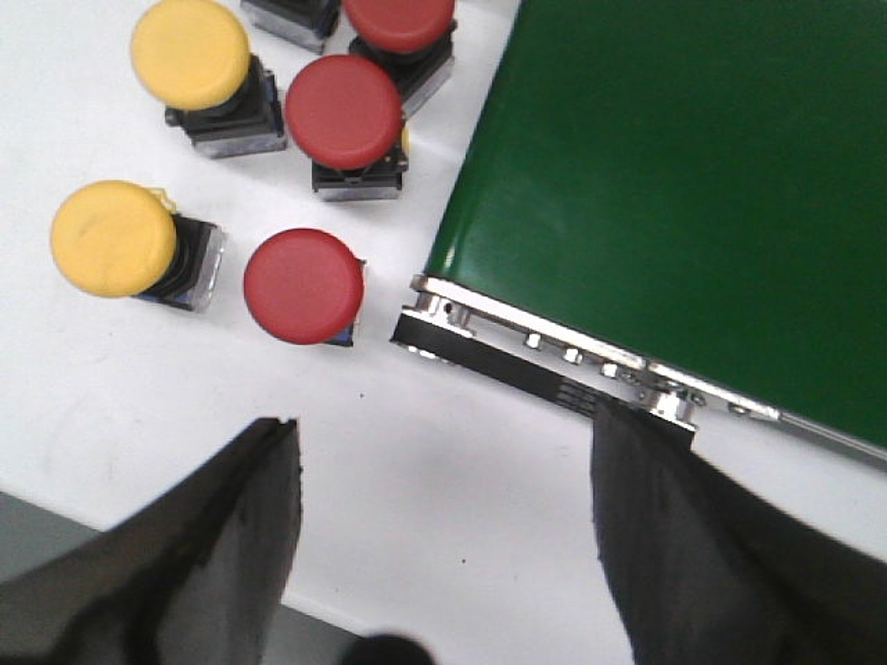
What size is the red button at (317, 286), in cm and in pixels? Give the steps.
Real span ~ 3.7 cm
Opposite edges: (244, 286), (362, 286)
Span in pixels = 362 - 244 = 118 px
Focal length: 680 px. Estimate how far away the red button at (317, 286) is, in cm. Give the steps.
Depth = focal length * real span / span in pixels = 680 * 3.7 / 118 = 21.3 cm
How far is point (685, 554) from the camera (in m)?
0.087
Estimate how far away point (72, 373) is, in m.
0.286
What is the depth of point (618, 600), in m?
0.109
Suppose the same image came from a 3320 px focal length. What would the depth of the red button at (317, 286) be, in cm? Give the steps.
Depth = focal length * real span / span in pixels = 3320 * 3.7 / 118 = 104.1 cm
